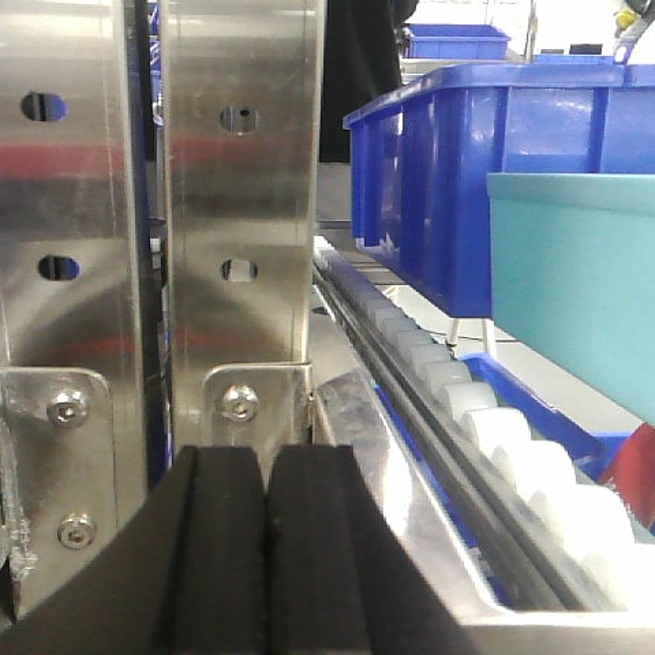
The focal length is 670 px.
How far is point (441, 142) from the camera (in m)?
0.471
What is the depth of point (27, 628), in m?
0.069
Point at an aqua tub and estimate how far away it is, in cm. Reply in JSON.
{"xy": [597, 273], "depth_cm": 31.5}
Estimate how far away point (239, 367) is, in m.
0.242
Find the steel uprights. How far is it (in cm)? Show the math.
Location: (243, 205)
Edges: (167, 238), (311, 238)
Apparent size = 311 - 167 = 144 px
Actual size ≈ 4.9 cm
Depth = focal length × actual size / apparent size = 670 × 4.9 / 144 = 22.8 cm
